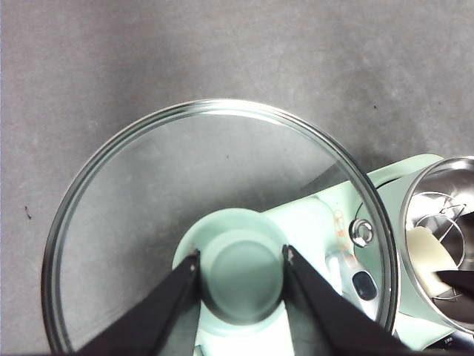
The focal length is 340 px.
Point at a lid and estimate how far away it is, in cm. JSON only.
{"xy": [200, 159], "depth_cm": 42.3}
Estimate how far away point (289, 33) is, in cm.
48.6
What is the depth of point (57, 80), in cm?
41.4
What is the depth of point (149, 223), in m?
0.395
